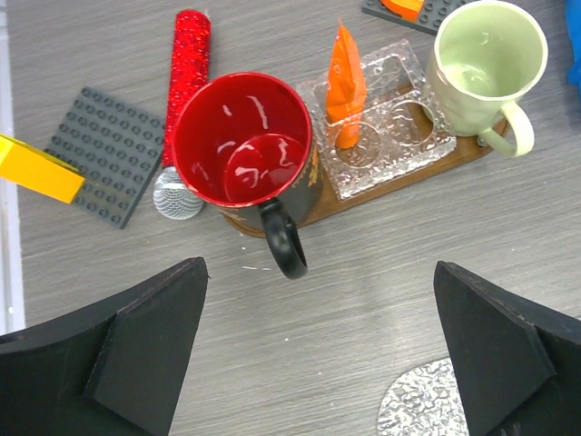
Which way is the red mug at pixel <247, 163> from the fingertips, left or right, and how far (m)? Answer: 0.073 m left
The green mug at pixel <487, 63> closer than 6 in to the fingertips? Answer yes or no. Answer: no
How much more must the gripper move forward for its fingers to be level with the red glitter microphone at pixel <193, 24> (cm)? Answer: 35.4 cm
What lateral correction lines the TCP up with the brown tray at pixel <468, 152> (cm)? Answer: 14.4 cm right
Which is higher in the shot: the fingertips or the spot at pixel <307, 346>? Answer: the fingertips
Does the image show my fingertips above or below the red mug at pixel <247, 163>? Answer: below
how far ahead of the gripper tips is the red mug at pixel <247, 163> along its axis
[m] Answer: 0.207 m
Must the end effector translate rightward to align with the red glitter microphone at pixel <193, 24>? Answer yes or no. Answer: no
